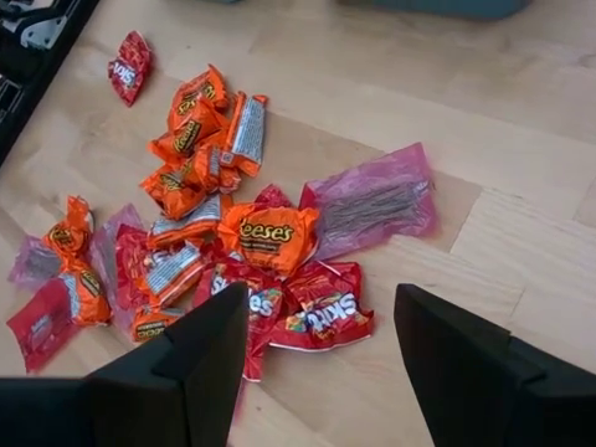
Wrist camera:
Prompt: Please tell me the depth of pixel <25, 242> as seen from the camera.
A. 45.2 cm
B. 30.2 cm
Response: A.

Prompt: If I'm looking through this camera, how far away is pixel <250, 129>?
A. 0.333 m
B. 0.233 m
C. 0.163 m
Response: A.

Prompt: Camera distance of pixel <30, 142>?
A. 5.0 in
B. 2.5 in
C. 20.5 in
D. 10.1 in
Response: C.

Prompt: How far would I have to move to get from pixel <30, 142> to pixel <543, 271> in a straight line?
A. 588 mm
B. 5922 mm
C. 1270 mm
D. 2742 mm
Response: A.

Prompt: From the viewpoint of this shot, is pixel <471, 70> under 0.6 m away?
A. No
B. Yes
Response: B.

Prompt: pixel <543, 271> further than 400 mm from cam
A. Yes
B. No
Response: B.

